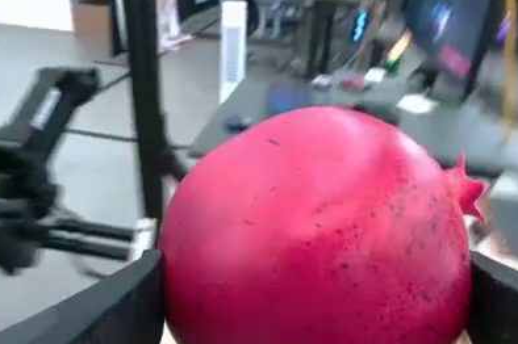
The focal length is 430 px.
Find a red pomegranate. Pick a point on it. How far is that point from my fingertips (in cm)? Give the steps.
Where the fingertips would meet: at (318, 268), depth ≈ 10.9 cm
Red pomegranate: at (313, 238), depth ≈ 8.0 cm
Ahead = object depth - fingertip depth = 8.0 - 10.9 = -2.9 cm
Right of the fingertips ≈ -0.4 cm
Down from the fingertips ≈ -1.0 cm
Distance = √(ahead² + right² + down²) = √((-2.9)² + (-0.4)² + (-1.0)²) = 3.1 cm
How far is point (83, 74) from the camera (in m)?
0.839
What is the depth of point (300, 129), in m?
0.094
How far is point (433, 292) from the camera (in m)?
0.085
